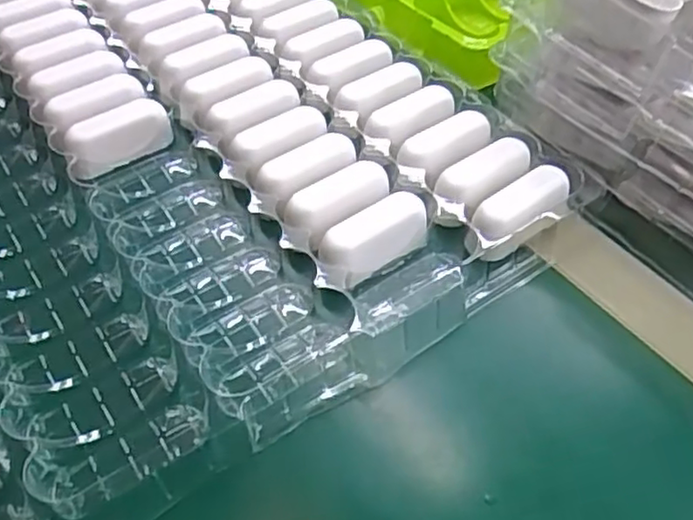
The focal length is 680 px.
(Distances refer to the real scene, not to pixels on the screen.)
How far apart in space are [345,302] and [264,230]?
0.07 metres

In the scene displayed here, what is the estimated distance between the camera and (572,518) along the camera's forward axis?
1.344ft

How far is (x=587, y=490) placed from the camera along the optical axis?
0.40 metres

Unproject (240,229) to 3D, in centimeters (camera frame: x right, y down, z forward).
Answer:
(-5.9, -1.7, 37.7)

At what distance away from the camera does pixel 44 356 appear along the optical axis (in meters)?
0.32

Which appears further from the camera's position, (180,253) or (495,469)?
(495,469)

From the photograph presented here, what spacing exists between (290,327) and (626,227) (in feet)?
0.65

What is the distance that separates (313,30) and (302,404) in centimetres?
25.9

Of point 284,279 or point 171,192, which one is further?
point 171,192

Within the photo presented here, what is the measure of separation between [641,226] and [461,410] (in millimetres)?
147

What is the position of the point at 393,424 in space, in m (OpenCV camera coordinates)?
(0.028, 0.100, 0.421)

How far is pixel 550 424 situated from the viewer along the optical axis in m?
0.40

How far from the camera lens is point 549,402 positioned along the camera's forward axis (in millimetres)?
390

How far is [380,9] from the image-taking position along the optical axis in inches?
19.55

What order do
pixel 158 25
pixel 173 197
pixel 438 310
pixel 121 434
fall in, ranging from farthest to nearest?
pixel 158 25
pixel 173 197
pixel 438 310
pixel 121 434

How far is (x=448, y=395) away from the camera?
40.8cm

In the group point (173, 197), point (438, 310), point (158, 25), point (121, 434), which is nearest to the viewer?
point (121, 434)

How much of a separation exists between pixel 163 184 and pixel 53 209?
62 millimetres

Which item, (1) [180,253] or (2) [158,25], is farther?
(2) [158,25]

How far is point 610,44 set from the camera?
0.36m

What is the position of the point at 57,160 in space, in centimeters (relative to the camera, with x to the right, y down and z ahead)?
(-16.5, -5.7, 38.7)

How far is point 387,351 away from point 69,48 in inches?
11.50

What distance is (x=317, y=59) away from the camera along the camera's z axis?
1.422 ft
